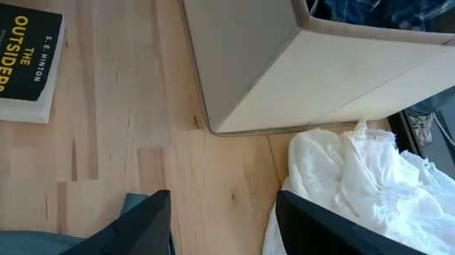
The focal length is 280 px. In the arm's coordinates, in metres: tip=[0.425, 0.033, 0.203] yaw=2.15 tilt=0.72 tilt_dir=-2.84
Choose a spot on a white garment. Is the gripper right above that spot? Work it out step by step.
White garment: pixel (383, 187)
Going straight down, the gripper lands at: (162, 231)
Error right in the picture ≈ 0.251 m
Error up in the picture ≈ 0.051 m
Picture right, in the arm's axes = (cos(yaw), sin(yaw)) = (cos(2.15), sin(2.15)) = (-0.547, 0.837)
Picture up, in the arm's axes = (-sin(yaw), cos(yaw)) = (-0.837, -0.547)
Move = error right × picture right + error up × picture up = 0.251 × (-0.547, 0.837) + 0.051 × (-0.837, -0.547) = (-0.180, 0.182) m
Target = tip + move = (0.425, 0.033) + (-0.180, 0.182) = (0.245, 0.215) m
Distance to move = √((-0.180)² + 0.182²) = 0.256 m
Lined up (within 0.02 m)? 0.256 ≥ 0.02, so no
